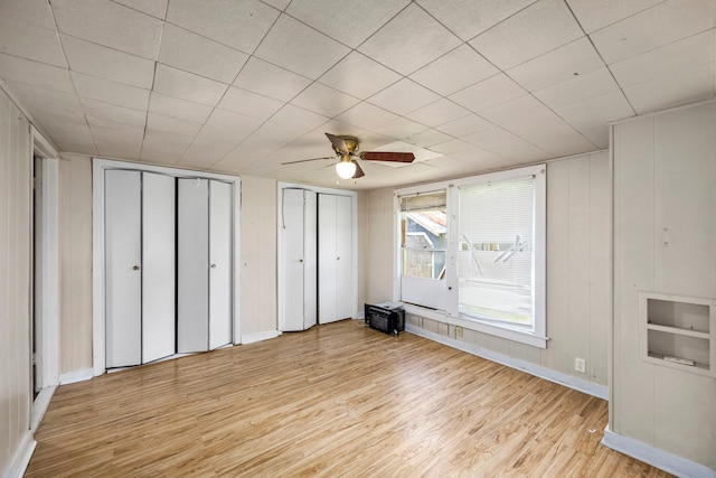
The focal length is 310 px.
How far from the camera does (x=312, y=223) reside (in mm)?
5082

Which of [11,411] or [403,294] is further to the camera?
[403,294]

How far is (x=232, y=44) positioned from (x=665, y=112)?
270 centimetres

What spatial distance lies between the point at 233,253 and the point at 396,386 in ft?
8.98

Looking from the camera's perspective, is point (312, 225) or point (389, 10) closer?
point (389, 10)

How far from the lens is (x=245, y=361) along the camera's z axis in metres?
3.73

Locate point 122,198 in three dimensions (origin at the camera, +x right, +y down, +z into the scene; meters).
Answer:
(-2.67, -0.46, 3.46)

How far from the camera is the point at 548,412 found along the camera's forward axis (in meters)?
2.67

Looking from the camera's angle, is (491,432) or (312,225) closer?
(491,432)

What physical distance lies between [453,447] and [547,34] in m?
2.56

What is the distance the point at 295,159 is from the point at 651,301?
3338mm

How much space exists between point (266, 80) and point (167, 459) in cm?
254

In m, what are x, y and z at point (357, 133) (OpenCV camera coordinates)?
(0.00, -0.86, 2.49)

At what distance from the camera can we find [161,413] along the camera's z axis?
262 centimetres

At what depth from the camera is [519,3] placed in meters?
1.13

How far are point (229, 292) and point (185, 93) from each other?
2.97m

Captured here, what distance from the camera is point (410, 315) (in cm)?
493

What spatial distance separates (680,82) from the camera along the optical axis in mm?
1678

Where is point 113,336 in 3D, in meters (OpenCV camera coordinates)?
(-2.75, 1.10, 3.43)

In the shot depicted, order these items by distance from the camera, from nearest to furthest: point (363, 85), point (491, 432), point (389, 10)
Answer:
point (389, 10) < point (363, 85) < point (491, 432)

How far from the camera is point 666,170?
2057 millimetres

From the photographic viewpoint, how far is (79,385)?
3.10m

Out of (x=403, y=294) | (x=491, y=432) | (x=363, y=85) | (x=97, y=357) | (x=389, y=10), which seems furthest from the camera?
(x=403, y=294)
